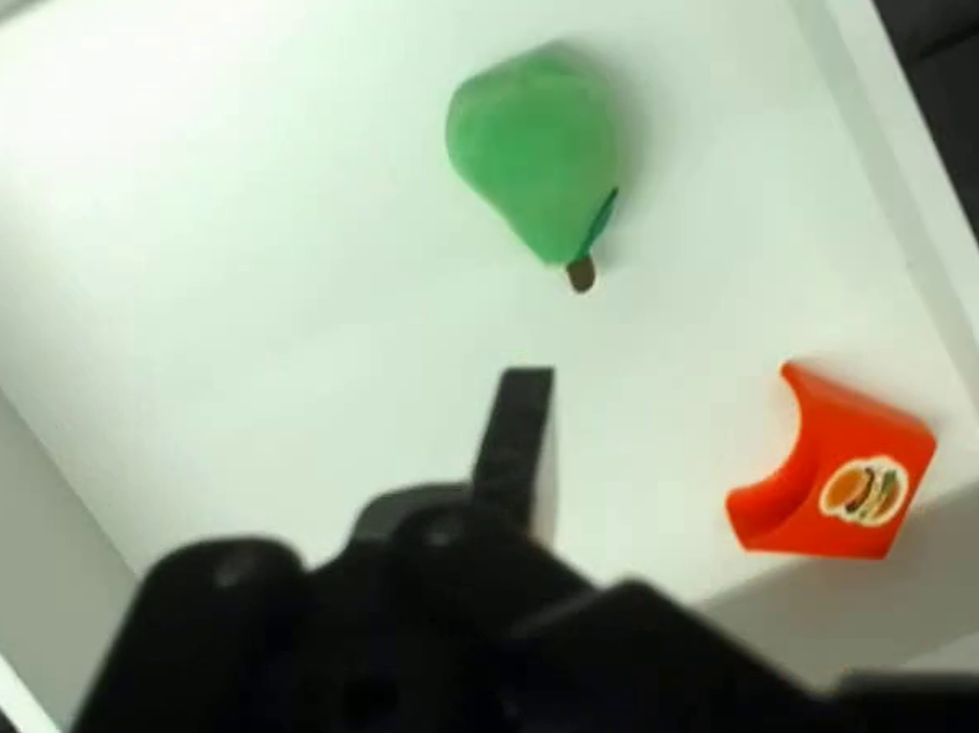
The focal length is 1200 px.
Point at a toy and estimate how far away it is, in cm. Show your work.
Position in the image: (888, 421)
Edges: (797, 555), (865, 393)
Span in the image = sqrt((865 - 797)^2 + (555 - 393)^2) = 176 px
True span: about 7.7 cm
Distance from the camera = focal length * true span / span in the image = 1200 * 7.7 / 176 = 52.5 cm
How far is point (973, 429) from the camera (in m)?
0.54
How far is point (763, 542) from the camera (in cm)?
52.6
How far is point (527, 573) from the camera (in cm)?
10.9
